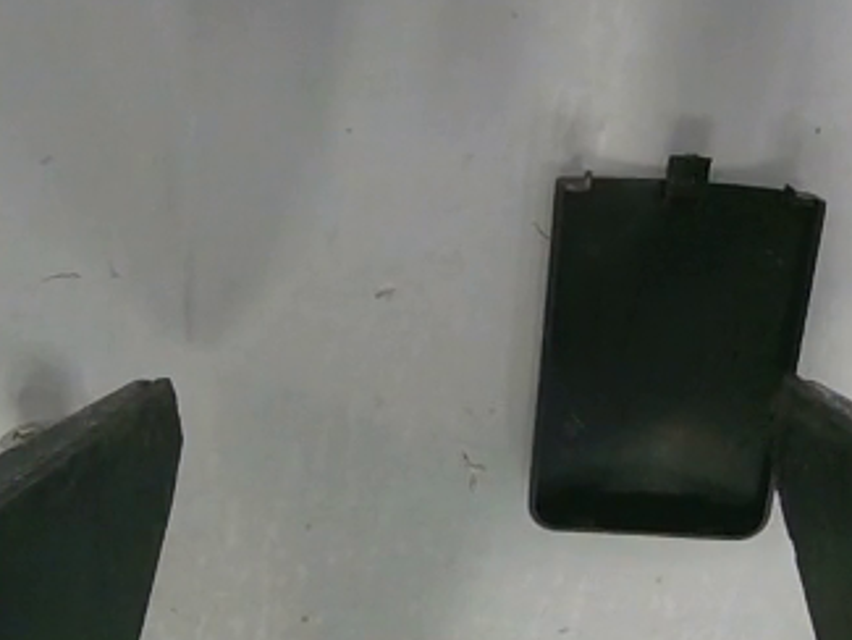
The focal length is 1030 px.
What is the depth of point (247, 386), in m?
0.161
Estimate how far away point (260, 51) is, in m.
0.144
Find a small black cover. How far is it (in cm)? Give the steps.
Location: (677, 352)
Edge pixels: (541, 335), (797, 359)
Span in pixels = √((797 − 541)² + (359 − 335)²) = 257 px
Physical span ≈ 4.0 cm
Depth = focal length × physical span / span in pixels = 1030 × 4.0 / 257 = 16.0 cm
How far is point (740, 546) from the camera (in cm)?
17.2
